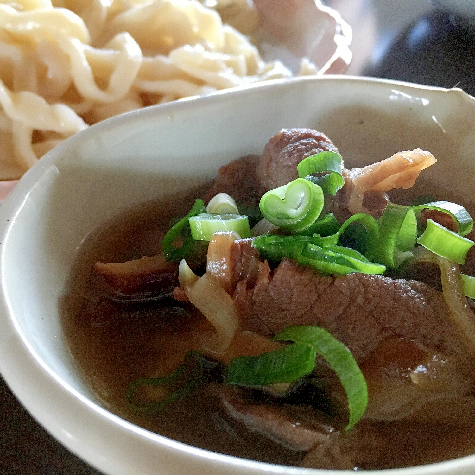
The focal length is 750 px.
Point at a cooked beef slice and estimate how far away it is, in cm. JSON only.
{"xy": [347, 308], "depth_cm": 15.2}
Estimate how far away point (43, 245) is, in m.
0.163
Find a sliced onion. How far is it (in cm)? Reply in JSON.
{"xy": [214, 310], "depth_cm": 15.6}
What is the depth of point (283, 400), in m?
0.152
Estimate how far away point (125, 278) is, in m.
0.175
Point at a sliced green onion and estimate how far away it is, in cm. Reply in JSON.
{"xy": [336, 363], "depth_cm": 13.9}
